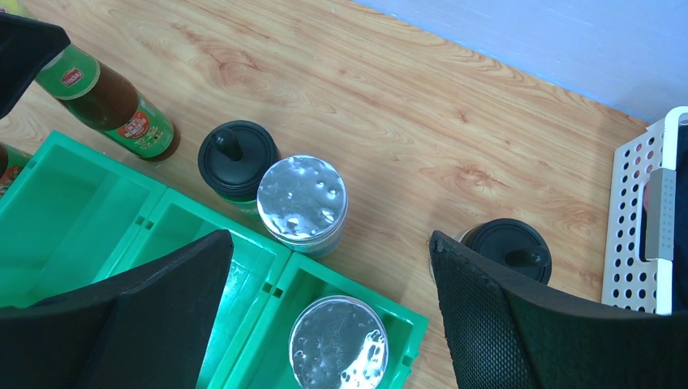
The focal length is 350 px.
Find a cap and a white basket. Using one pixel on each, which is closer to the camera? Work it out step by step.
Cap: pixel (237, 153), depth ≈ 25.8 cm
White basket: pixel (636, 283), depth ≈ 30.4 cm
Comparison: 25.8 < 30.4
Closer: cap
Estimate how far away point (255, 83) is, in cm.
40.8
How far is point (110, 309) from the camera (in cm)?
7.5
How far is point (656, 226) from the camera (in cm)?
28.6
